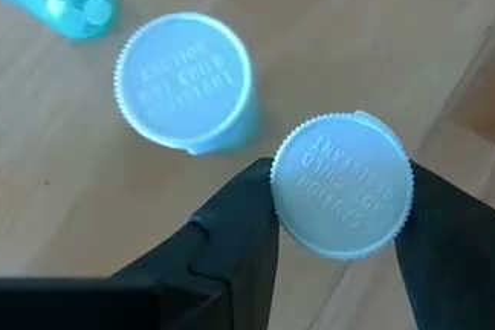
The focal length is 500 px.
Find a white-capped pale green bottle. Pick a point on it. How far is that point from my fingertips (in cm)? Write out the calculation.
Where the fingertips would meet: pixel (344, 183), depth: about 11.0 cm
White-capped pale green bottle: pixel (339, 185), depth: about 9.1 cm
Ahead = object depth - fingertip depth = 9.1 - 11.0 = -1.9 cm
Right of the fingertips: about -0.2 cm
Down from the fingertips: about -0.3 cm
Total distance = sqrt(ahead^2 + right^2 + down^2) = sqrt((-1.9)^2 + (-0.2)^2 + (-0.3)^2) = 1.9 cm
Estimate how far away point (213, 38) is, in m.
0.096
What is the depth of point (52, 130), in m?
0.154
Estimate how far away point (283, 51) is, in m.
0.158
